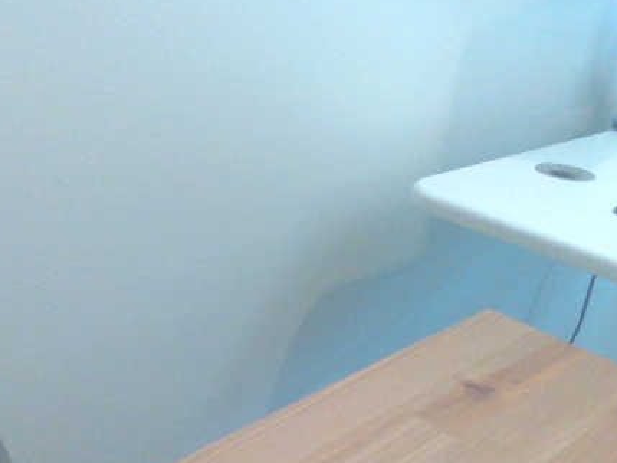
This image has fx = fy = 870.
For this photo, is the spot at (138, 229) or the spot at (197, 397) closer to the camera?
spot at (138, 229)

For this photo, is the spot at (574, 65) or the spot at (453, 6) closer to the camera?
spot at (453, 6)

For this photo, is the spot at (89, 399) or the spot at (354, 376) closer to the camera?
spot at (354, 376)

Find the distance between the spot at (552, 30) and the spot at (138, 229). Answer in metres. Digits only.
0.649

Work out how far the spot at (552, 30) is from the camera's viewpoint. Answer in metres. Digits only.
1.147

